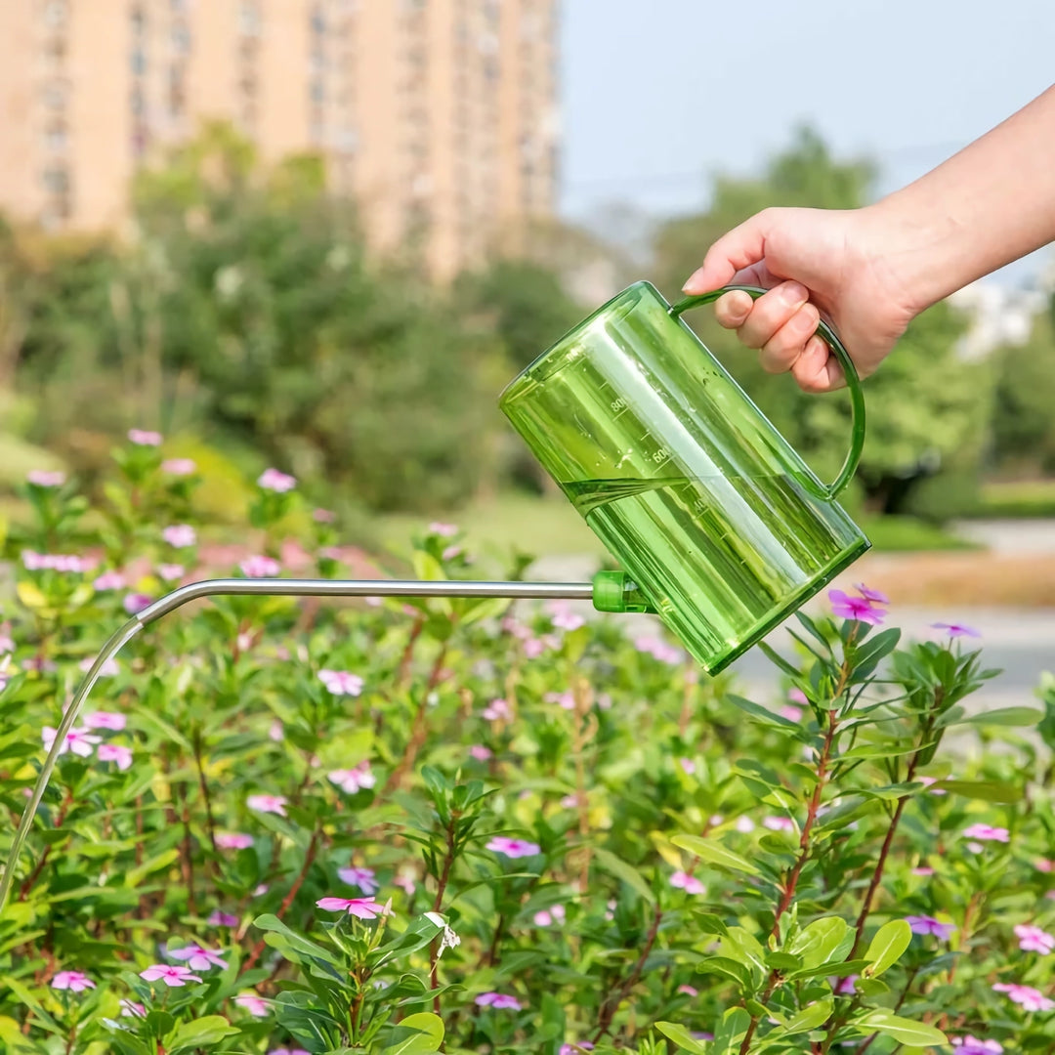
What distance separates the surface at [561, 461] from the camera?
95.4cm.
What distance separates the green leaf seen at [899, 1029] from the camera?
89.3cm.
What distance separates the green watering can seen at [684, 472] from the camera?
92.4cm.
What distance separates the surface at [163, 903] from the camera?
127.2cm.
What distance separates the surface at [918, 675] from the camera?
103.7cm.
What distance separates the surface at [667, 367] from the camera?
94.6cm.
